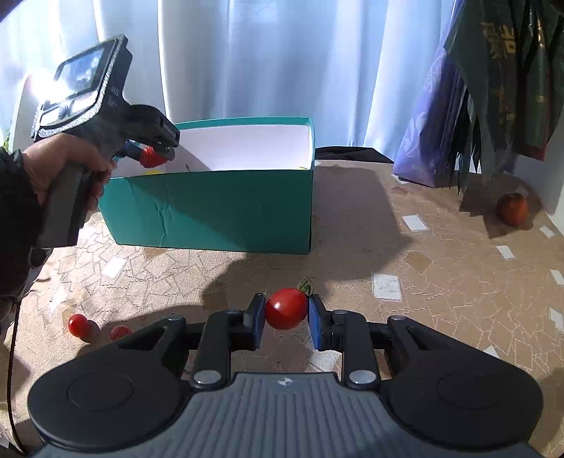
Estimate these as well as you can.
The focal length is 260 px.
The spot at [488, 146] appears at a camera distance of 24.6 cm.
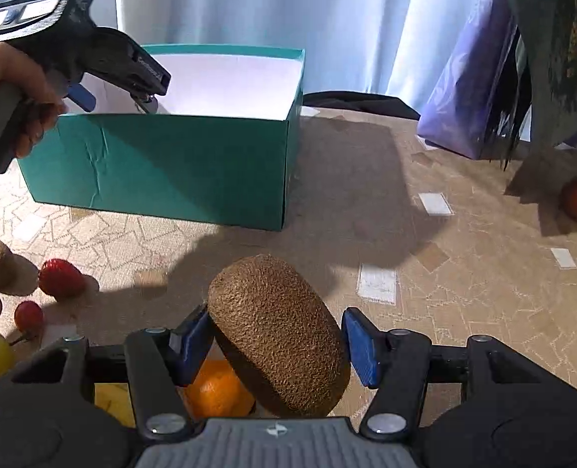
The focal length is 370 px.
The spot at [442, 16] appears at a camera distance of 49.8 cm.
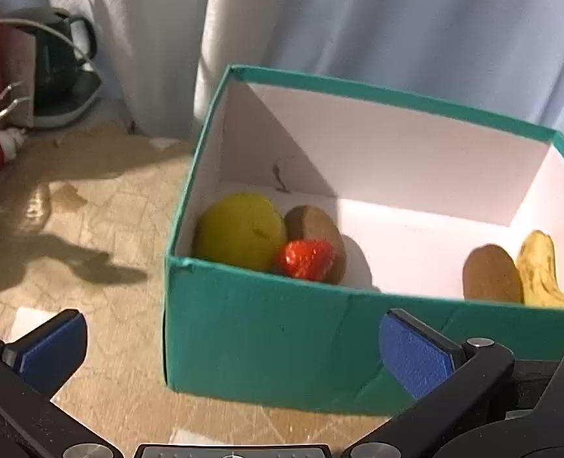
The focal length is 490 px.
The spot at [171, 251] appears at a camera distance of 19.7 cm.
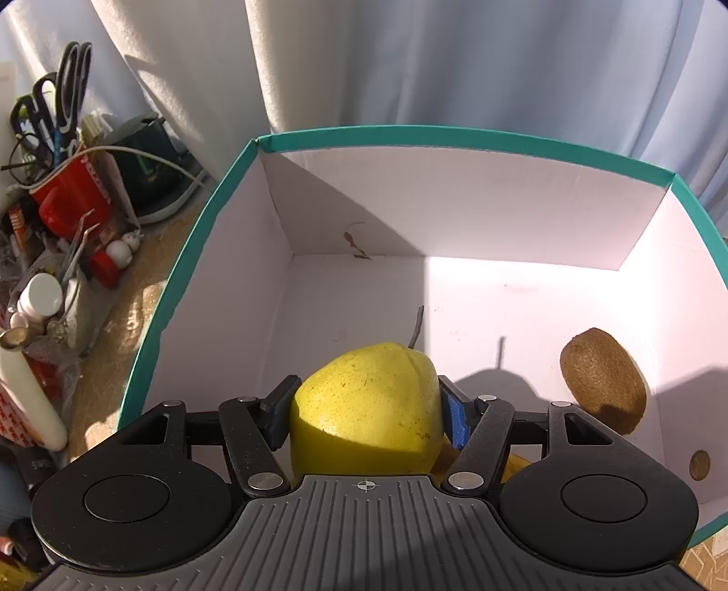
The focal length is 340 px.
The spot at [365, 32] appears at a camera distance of 24.1 cm.
